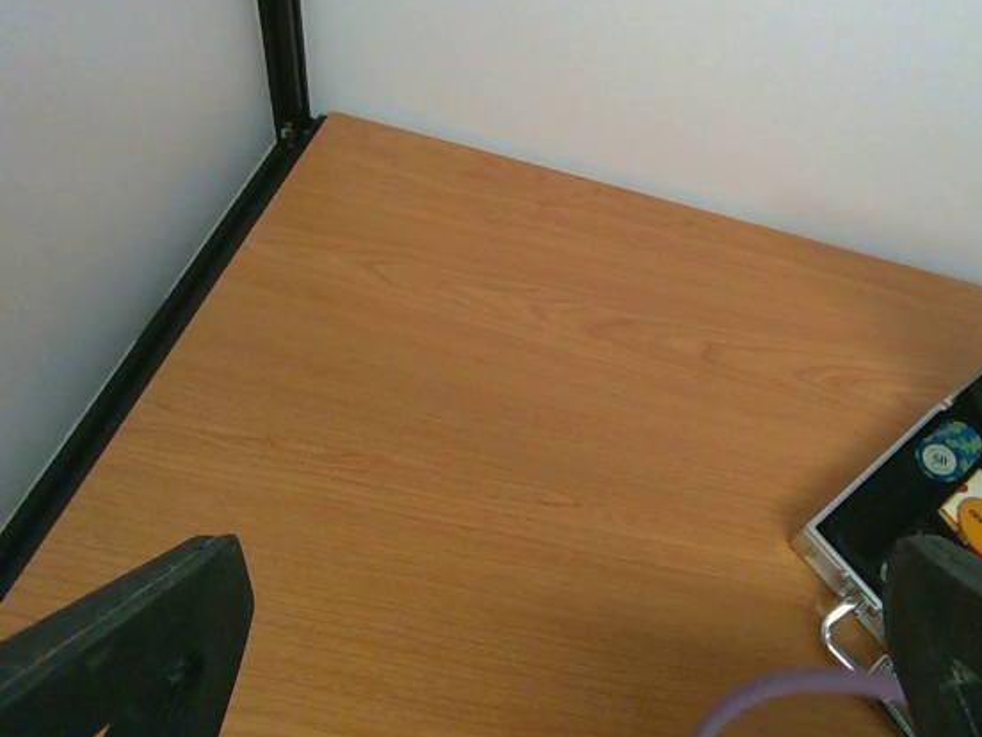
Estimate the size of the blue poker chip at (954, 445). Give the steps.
True size ≈ 5.7 cm
Edge pixels: (926, 474), (972, 428)
Size in pixels = √((972 - 926)² + (474 - 428)²) = 65 px
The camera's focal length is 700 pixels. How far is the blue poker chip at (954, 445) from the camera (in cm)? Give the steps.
Depth = focal length · true size / size in pixels = 700 · 5.7 / 65 = 61.4 cm
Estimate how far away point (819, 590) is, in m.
0.51
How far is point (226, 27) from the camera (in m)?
0.60
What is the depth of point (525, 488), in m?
0.51
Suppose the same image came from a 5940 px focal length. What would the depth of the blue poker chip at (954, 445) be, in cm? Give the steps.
Depth = focal length · true size / size in pixels = 5940 · 5.7 / 65 = 520.9 cm
